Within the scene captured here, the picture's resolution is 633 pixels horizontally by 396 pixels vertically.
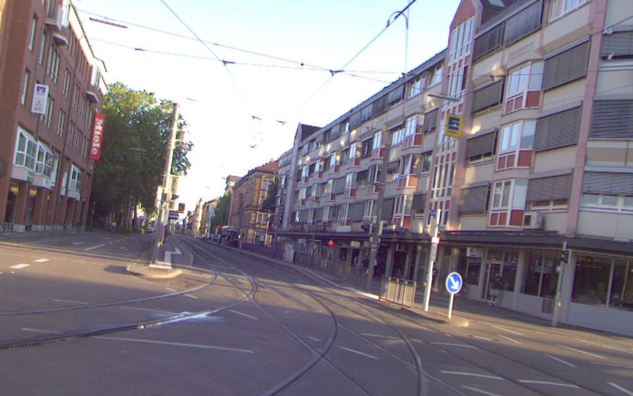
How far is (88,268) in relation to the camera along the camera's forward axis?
16.7 m

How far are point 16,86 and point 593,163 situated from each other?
30526 mm

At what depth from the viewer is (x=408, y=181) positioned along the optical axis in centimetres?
4365

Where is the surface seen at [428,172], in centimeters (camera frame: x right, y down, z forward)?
(794, -168, 4181)

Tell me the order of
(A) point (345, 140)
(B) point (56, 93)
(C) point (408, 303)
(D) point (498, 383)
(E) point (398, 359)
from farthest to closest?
(A) point (345, 140) > (B) point (56, 93) > (C) point (408, 303) > (E) point (398, 359) > (D) point (498, 383)

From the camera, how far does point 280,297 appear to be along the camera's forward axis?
1655cm

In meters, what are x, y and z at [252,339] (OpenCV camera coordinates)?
(-1.01, 2.13, 8.54)

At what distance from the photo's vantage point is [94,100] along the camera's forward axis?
56.6 metres

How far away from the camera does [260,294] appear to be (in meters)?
16.4

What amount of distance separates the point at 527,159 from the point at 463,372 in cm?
2381

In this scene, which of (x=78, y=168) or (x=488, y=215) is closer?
(x=488, y=215)

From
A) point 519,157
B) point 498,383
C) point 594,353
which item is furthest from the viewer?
point 519,157

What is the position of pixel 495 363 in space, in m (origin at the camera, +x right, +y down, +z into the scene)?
(3.20, 2.90, 10.33)

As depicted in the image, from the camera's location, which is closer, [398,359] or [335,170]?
[398,359]

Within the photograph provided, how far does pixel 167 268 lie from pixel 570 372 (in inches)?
577

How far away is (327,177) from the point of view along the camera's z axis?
67.1 meters

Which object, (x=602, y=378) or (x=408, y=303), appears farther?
(x=408, y=303)

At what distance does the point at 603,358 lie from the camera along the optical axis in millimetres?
14379

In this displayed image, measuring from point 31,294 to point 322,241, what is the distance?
52478 mm

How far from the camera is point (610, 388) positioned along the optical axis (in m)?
9.66

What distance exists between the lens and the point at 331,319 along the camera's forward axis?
13.2m

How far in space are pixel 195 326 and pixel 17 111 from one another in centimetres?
2851

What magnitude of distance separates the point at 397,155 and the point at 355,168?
9433mm
